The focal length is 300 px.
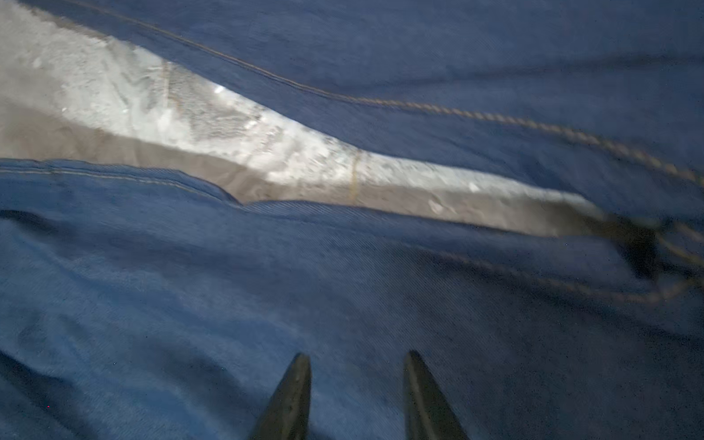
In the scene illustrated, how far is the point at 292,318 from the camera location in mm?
150

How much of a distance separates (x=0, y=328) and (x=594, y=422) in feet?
1.053

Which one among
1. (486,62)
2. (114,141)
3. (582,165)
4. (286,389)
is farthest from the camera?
(114,141)

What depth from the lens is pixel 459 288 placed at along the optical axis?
135 mm

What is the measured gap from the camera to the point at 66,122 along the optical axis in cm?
24.0

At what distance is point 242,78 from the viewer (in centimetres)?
18.5

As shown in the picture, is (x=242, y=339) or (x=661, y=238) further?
(x=242, y=339)

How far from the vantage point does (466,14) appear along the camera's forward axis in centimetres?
14.6

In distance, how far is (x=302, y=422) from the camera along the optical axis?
80 millimetres

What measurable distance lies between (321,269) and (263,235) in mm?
39

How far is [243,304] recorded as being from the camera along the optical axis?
156mm

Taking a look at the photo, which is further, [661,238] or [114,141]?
[114,141]

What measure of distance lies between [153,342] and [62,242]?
0.290 ft

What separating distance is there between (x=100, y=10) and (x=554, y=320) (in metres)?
0.376

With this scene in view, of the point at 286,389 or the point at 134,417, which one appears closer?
the point at 286,389

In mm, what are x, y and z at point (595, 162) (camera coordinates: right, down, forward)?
(83, -19, 100)

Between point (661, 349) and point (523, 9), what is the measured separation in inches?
5.74

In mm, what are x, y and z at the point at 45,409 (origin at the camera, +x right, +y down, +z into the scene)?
(-178, 103, 181)

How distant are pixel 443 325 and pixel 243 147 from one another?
145 mm

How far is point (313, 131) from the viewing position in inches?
6.69

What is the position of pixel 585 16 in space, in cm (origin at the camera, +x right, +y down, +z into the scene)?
(10.7, -8.8, 13.1)

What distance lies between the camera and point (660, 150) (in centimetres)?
9.0

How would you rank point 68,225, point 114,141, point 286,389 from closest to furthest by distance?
1. point 286,389
2. point 68,225
3. point 114,141
